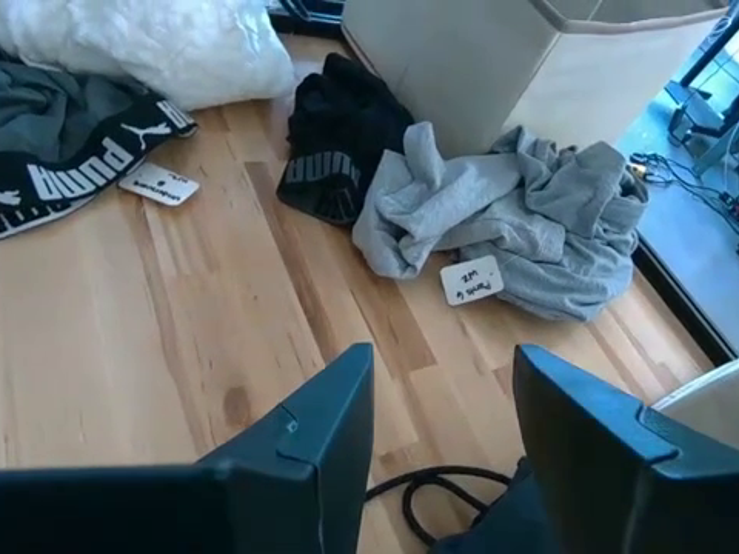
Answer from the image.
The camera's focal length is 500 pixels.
In this image, the depth of pixel (x=251, y=291) is roughly 14.8 in.
From the viewpoint of this photo, pixel (x=712, y=99) is 133.3 in away.
Comparing pixel (x=538, y=196) and pixel (x=353, y=42), the smaller distance from the camera belongs to pixel (x=538, y=196).
Measured in 3D, the distance from pixel (x=353, y=42) to pixel (x=538, y=196) is 12.9 in.
The straight-line distance between pixel (x=712, y=99) and pixel (x=633, y=328) is 152.1 in.
Of pixel (x=633, y=328) and pixel (x=430, y=465), the one in front from the camera's view is pixel (x=430, y=465).
